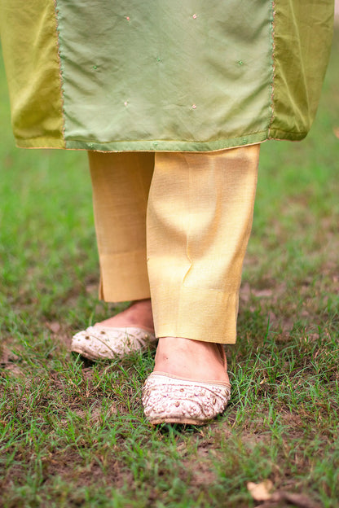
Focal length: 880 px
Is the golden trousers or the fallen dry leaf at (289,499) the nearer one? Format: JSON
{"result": "fallen dry leaf"}
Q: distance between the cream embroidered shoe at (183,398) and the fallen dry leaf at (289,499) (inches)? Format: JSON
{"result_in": 6.4}
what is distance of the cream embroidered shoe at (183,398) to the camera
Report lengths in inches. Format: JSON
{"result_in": 35.1}
